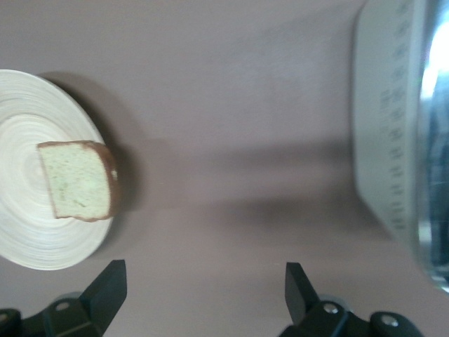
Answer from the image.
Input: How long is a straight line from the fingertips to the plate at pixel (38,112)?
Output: 383 millimetres
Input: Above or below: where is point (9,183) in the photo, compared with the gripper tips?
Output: above
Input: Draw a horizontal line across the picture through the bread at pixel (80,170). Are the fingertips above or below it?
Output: below
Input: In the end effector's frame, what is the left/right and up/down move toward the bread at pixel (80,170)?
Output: left: 188 millimetres and up: 34 millimetres
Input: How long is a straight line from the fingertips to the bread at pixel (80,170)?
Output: 288 millimetres
